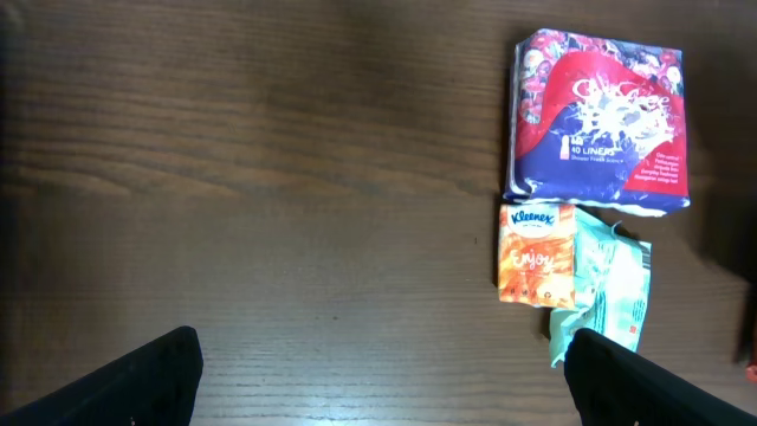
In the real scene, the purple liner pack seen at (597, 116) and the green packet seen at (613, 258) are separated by 10.6 cm, point to point.
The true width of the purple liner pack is 12.5 cm.
